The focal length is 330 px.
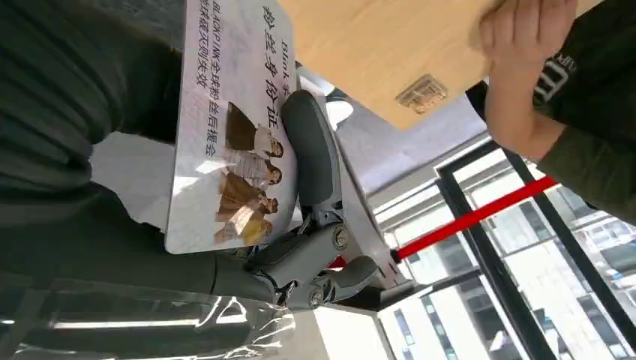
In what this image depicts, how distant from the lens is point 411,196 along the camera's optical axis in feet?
11.65

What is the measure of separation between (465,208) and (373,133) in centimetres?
155.9

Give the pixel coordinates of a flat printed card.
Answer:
(229, 127)

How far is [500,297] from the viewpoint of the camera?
2.90m

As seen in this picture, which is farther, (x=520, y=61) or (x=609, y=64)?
(x=609, y=64)

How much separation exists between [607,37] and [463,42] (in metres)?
0.38

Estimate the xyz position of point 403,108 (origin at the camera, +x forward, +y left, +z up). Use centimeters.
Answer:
(51.5, -13.6, 11.8)

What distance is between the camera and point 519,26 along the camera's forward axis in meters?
0.36

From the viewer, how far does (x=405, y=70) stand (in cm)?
42.8

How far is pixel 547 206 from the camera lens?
284.3 centimetres

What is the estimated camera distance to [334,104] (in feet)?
5.88

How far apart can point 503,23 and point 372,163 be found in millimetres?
2402

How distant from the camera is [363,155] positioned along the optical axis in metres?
2.55

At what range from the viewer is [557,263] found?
2.79 metres

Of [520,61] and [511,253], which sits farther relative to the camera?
[511,253]

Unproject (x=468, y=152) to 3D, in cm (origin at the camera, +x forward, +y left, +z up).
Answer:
(321.4, -149.1, 29.7)

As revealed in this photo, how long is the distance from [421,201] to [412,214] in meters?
0.17

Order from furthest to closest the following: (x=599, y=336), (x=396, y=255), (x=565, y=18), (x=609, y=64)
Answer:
(x=599, y=336)
(x=396, y=255)
(x=609, y=64)
(x=565, y=18)
